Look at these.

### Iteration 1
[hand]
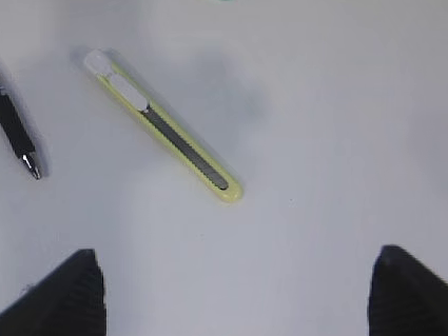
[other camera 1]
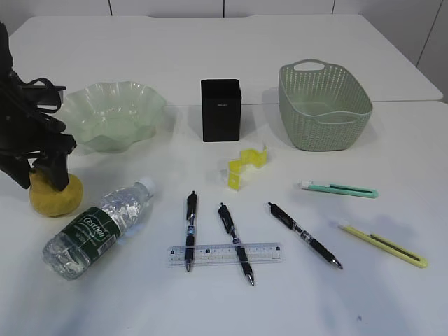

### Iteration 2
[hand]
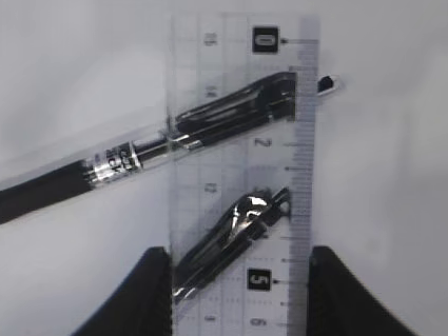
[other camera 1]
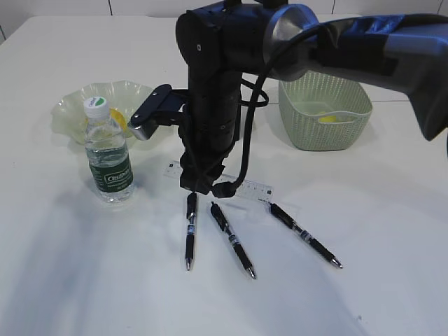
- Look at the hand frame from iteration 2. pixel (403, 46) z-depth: 190mm
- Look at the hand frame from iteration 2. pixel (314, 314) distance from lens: 102mm
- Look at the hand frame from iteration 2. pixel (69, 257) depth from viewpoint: 201mm
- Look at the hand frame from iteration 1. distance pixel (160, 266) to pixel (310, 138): 127mm
